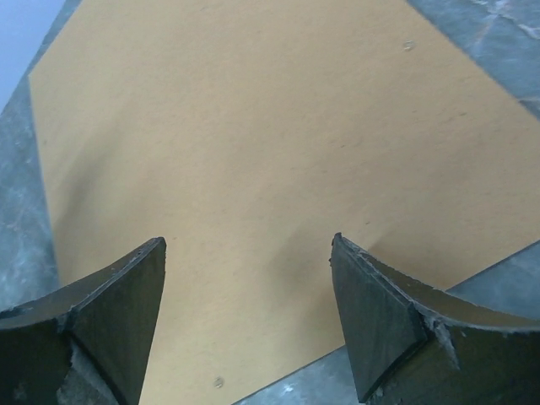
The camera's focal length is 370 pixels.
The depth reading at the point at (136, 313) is 10.7 centimeters.
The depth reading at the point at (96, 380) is 8.0 centimeters.
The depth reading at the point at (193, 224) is 22.5 centimeters.
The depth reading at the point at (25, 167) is 36.4 centimeters.
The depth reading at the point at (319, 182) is 18.7 centimeters.
